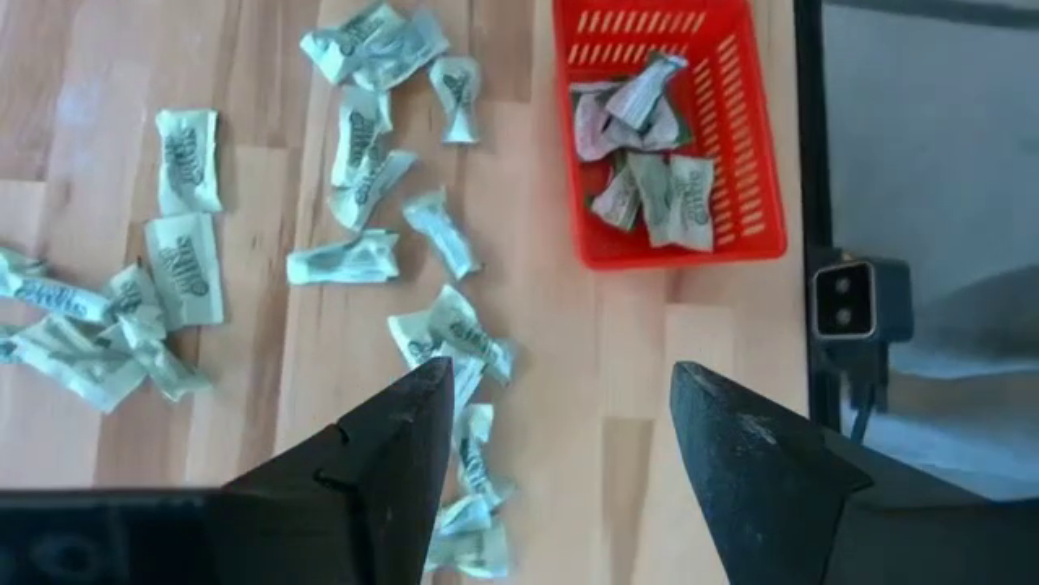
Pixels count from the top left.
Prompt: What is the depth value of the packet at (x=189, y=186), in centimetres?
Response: 29.1 centimetres.

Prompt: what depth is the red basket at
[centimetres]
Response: 30.3 centimetres.

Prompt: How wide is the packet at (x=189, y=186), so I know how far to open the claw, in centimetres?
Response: 2.8 centimetres.

